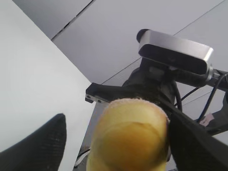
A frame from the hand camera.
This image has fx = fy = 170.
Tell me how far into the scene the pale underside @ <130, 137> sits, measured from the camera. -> around 10.4 cm
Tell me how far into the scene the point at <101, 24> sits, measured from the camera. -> around 80.4 cm
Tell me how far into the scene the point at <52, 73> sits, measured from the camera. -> around 59.5 cm
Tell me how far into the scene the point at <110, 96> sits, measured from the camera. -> around 22.1 cm
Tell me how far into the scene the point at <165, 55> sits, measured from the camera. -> around 20.2 cm
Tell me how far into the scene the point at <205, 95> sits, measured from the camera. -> around 95.2 cm
